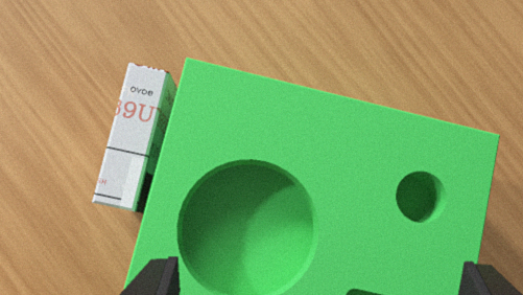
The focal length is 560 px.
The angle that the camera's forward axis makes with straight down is 9°.
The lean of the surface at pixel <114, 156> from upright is 90°.
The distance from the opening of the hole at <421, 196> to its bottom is 0.6 inches.
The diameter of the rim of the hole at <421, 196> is 0.6 inches.
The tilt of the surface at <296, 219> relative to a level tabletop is 0°.
